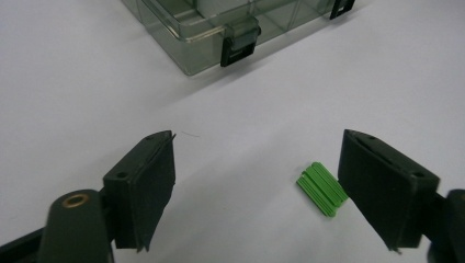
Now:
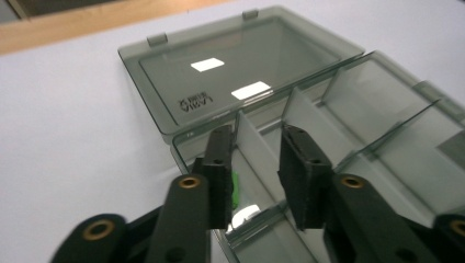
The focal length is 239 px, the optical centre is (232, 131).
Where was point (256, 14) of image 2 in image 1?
out of view
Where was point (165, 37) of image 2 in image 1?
out of view
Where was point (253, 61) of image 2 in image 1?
out of view
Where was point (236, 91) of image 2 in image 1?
out of view
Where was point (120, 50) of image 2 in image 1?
out of view
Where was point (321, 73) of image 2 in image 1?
out of view
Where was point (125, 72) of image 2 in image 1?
out of view
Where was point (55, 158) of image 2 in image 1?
out of view
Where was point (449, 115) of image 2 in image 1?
out of view
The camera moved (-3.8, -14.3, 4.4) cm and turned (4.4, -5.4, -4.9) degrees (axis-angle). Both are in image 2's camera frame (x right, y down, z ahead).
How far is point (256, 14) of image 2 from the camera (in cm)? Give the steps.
Match in image 1: out of view, so can't triangulate
Estimated depth ≈ 29.0 cm
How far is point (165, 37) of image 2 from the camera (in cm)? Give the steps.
Match in image 1: out of view, so can't triangulate
Estimated depth ≈ 25.0 cm
